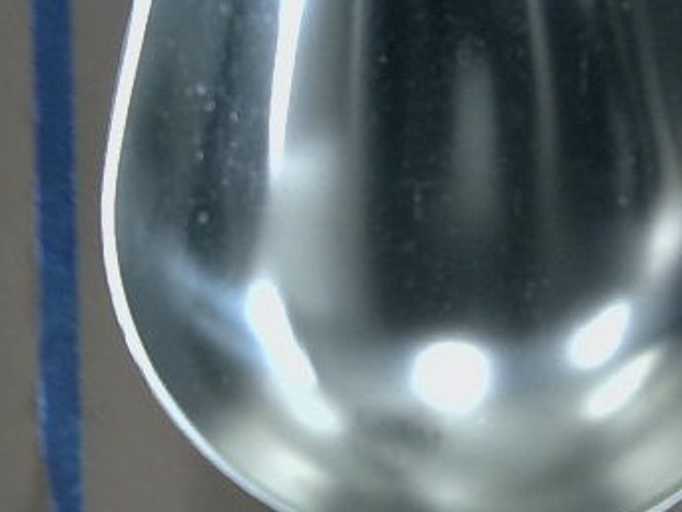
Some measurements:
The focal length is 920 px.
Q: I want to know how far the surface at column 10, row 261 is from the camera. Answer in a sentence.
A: The depth is 225 mm.
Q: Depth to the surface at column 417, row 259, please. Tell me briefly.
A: Close to 161 mm.
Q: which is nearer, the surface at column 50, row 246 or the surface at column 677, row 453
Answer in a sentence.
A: The nearer one is the surface at column 677, row 453.
